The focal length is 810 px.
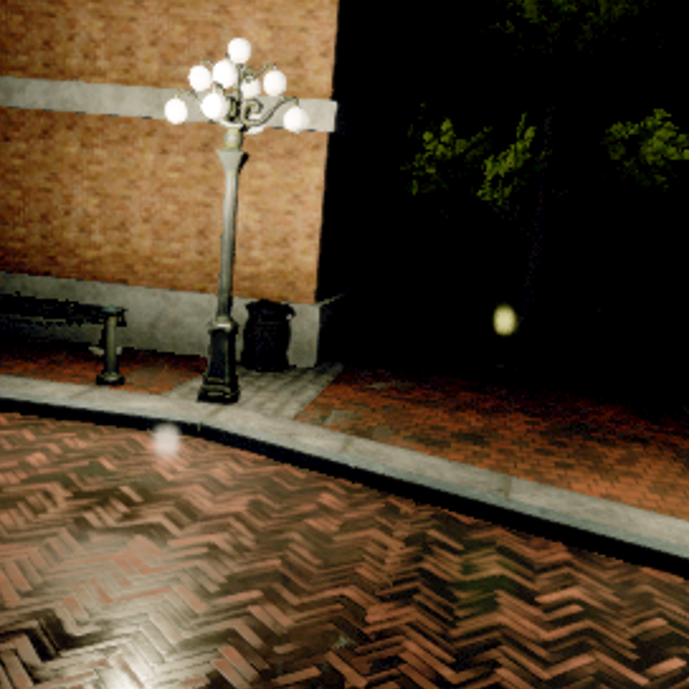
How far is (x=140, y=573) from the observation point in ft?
16.0

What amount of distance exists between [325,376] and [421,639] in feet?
20.8

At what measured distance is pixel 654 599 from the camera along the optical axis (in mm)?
5109

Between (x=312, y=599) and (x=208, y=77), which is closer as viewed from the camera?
(x=312, y=599)

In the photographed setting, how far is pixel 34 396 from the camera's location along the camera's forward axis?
8228 millimetres

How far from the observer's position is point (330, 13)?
10.5 metres

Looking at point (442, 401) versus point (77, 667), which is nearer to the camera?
point (77, 667)

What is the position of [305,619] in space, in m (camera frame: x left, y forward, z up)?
(0.22, 4.49, -1.55)

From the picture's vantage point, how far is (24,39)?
11236mm

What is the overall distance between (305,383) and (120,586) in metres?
5.44

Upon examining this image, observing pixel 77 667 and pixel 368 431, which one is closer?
pixel 77 667

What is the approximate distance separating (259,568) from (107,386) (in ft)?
14.8

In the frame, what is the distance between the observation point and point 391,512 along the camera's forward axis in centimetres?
625

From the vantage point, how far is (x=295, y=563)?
17.1ft

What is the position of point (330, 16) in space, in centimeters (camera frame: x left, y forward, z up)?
(17, 1047, 415)

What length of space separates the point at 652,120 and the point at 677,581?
7.10 metres

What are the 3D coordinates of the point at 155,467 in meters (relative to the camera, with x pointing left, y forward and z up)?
(1.59, 6.85, -1.05)

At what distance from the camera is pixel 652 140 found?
10.8 metres

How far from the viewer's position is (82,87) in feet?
36.3

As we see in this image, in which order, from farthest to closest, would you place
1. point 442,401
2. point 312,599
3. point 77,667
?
point 442,401
point 312,599
point 77,667

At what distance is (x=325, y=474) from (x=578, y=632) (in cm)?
291

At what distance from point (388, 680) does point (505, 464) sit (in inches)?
145

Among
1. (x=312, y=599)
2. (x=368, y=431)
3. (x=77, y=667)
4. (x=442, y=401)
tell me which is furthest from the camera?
(x=442, y=401)
